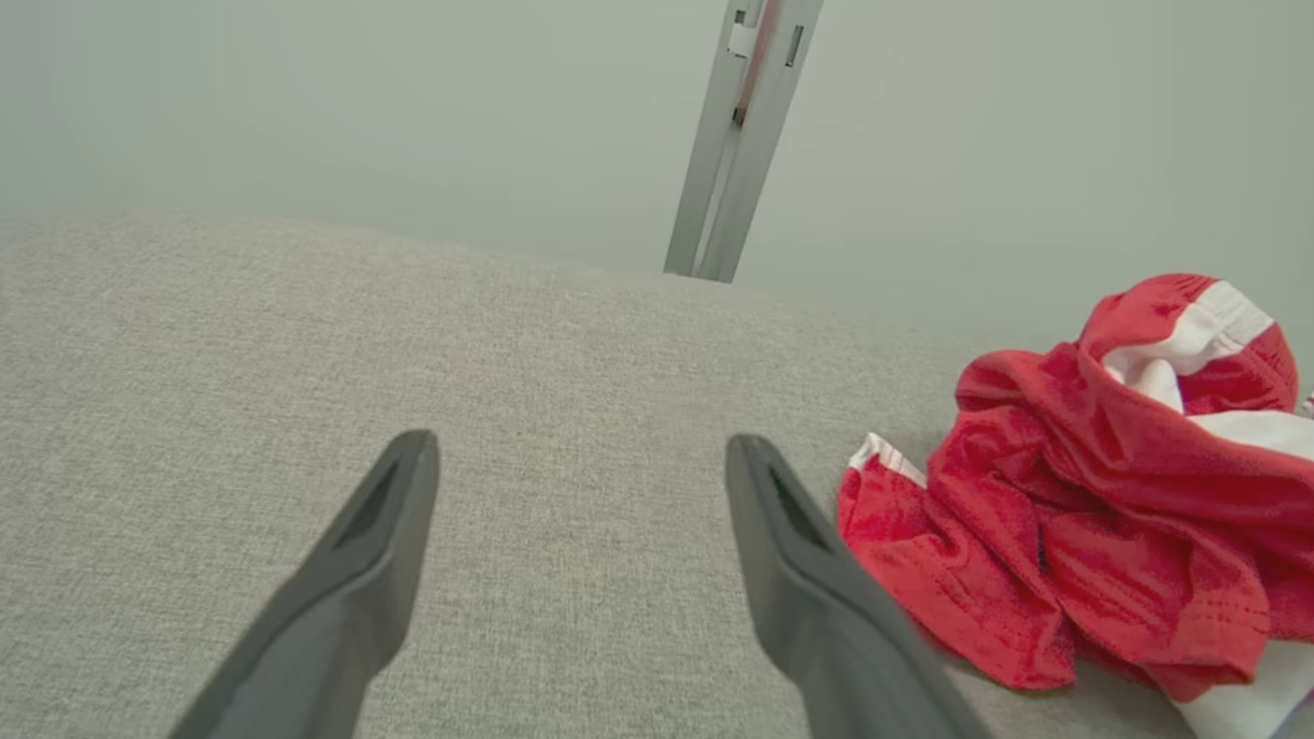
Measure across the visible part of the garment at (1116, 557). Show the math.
Physical size ≈ 12.0 cm
Opposite edges: (973, 668), (1301, 417)
Apparent size = √((1301 - 973)² + (668 - 417)²) = 413 px
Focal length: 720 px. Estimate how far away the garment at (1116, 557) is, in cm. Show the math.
Distance from the camera = focal length × physical size / apparent size = 720 × 12.0 / 413 = 20.9 cm
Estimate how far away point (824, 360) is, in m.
0.381
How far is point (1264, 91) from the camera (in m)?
0.671
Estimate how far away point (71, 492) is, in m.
0.231
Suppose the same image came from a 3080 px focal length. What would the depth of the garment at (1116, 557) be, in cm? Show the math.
Distance from the camera = focal length × physical size / apparent size = 3080 × 12.0 / 413 = 89.5 cm
